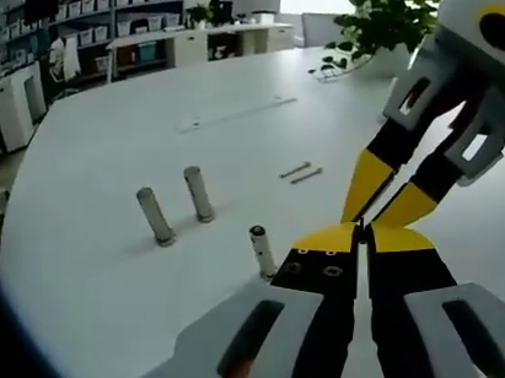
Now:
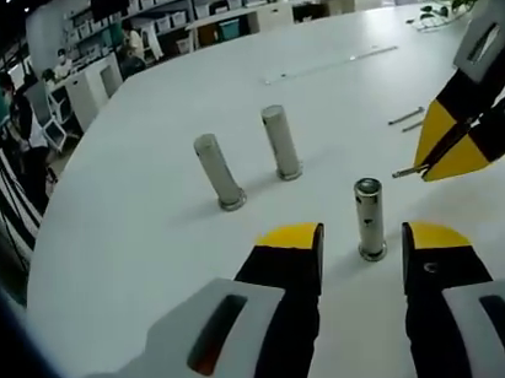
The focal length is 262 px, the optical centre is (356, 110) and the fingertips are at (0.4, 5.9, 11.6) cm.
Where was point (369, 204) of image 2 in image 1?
[260, 242]
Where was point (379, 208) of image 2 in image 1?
[266, 245]
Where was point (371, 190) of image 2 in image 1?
[260, 234]
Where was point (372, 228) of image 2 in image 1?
[264, 258]
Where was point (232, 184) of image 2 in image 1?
[165, 225]
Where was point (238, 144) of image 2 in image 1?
[164, 189]
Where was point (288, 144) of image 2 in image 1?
[203, 194]
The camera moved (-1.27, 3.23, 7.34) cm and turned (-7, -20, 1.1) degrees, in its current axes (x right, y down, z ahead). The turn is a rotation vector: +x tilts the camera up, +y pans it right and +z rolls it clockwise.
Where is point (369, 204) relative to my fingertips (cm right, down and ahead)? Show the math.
Match in image 1: (260, 242)
Lens distortion: too large to triangulate
Depth by eye: about 12.2 cm
Right of the camera: about 0.6 cm
Down from the camera: about 4.6 cm
Offset = (right, down, depth) - fingertips = (0.6, 4.6, 12.2) - (0.4, 5.9, 11.6) = (0.2, -1.3, 0.6) cm
Would closing now pinch that exact spot? maybe
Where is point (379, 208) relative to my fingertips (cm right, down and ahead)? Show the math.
Match in image 1: (266, 245)
Lens distortion: too large to triangulate
Depth by eye: about 12.7 cm
Right of the camera: about 1.2 cm
Down from the camera: about 5.0 cm
Offset = (right, down, depth) - fingertips = (1.2, 5.0, 12.7) - (0.4, 5.9, 11.6) = (0.8, -0.9, 1.1) cm
Would closing now pinch that exact spot? maybe
